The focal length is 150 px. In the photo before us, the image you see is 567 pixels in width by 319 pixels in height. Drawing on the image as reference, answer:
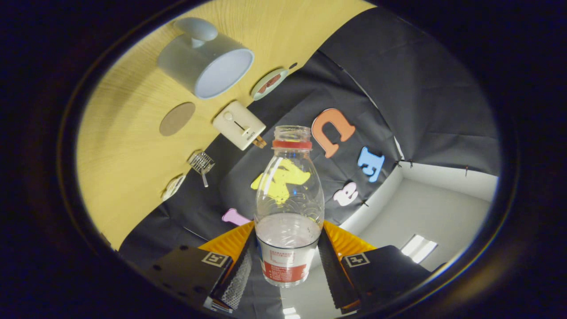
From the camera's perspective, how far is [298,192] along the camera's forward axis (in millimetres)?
101

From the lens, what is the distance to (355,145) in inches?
41.13

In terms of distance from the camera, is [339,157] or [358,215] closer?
[339,157]

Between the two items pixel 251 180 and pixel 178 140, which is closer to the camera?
pixel 178 140

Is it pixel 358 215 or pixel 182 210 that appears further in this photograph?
pixel 358 215

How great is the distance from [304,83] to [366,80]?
48.0 centimetres

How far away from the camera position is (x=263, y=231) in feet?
0.338

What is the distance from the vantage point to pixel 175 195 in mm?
784

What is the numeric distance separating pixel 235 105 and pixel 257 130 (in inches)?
5.12

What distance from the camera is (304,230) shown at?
0.099m

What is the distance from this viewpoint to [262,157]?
0.859 m

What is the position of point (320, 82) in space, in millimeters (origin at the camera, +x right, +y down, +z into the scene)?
(211, -622, 793)

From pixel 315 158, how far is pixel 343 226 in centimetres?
108.1

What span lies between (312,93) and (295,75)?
0.168 meters

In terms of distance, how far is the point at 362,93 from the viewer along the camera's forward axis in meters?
0.896

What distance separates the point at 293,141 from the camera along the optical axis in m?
0.102

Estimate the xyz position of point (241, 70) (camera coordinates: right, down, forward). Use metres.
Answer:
(-0.055, -0.129, 0.132)

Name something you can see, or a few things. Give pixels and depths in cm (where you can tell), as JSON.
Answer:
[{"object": "slider", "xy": [239, 125], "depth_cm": 47.8}, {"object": "clear plastic bottle", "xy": [288, 208]}, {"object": "grey cup", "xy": [205, 59]}, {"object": "round brown coaster", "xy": [177, 118], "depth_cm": 23.8}]
